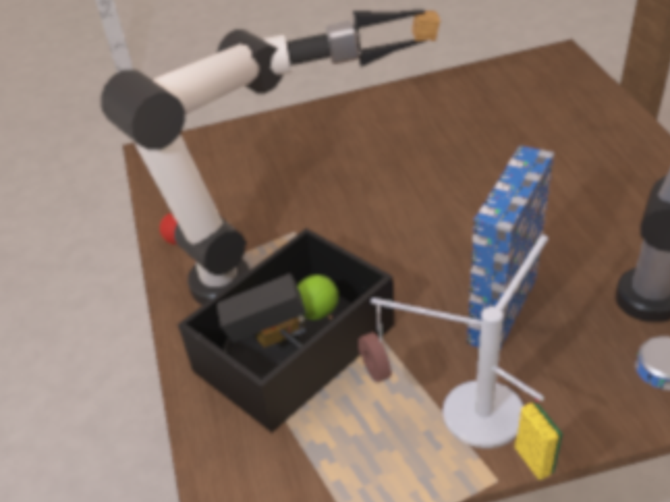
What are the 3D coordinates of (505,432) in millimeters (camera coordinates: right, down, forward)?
(255, 273, 1229)

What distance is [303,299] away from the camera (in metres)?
1.33

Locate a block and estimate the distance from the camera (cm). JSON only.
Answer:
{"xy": [262, 308], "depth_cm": 127.5}

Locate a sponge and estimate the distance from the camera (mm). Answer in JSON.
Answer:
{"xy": [538, 440], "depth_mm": 1061}

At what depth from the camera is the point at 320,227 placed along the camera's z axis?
1.64 meters

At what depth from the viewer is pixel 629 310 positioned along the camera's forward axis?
139.1 cm

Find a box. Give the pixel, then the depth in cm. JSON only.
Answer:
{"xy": [509, 237], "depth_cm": 119.4}

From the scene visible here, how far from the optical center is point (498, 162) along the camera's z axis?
5.727 feet

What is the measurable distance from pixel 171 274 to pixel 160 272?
23 millimetres

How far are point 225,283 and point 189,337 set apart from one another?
8.21 inches

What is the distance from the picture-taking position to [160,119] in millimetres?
1204

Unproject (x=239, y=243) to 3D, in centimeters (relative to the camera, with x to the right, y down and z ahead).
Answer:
(-16.9, -1.2, 143.8)

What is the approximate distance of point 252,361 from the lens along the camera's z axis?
137.9cm

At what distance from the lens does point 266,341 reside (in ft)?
4.35

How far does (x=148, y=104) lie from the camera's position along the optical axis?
1178 millimetres

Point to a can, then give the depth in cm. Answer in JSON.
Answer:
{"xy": [666, 364], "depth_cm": 127.9}
